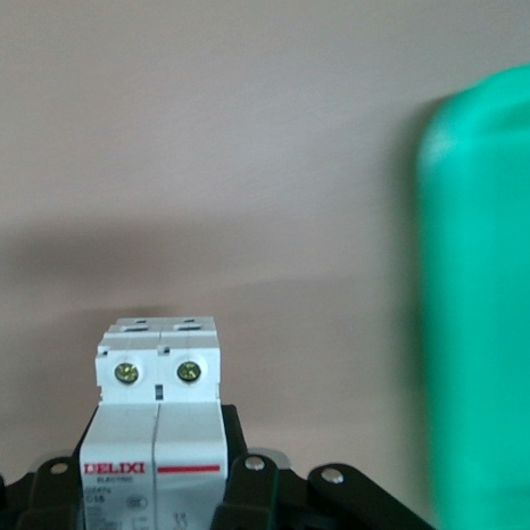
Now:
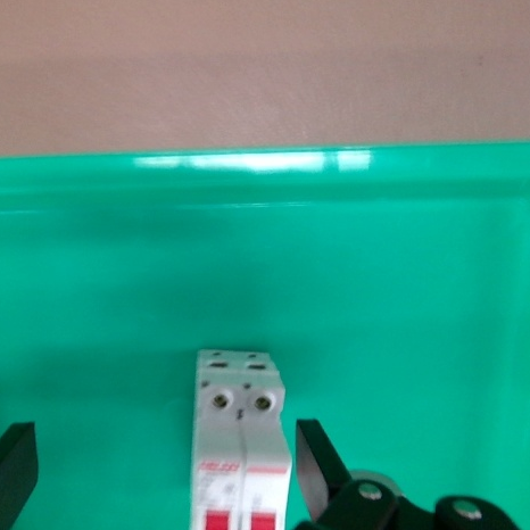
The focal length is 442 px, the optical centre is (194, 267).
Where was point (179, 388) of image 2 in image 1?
out of view
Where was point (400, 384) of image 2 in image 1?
out of view
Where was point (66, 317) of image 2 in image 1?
out of view
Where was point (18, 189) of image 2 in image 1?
out of view
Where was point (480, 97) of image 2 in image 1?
out of view
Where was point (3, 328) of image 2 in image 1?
[519, 246]
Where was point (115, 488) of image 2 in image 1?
out of view
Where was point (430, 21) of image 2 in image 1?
out of view
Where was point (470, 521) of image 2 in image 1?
on the gripper
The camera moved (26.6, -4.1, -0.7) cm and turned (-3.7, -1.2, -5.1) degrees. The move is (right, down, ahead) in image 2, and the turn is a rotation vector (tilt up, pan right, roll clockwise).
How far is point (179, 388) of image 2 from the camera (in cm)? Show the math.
In image 1: out of view, so can't triangulate
Estimated depth ≈ 23.0 cm
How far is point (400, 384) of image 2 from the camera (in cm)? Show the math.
In image 1: out of view, so can't triangulate
Estimated depth ≈ 22.9 cm
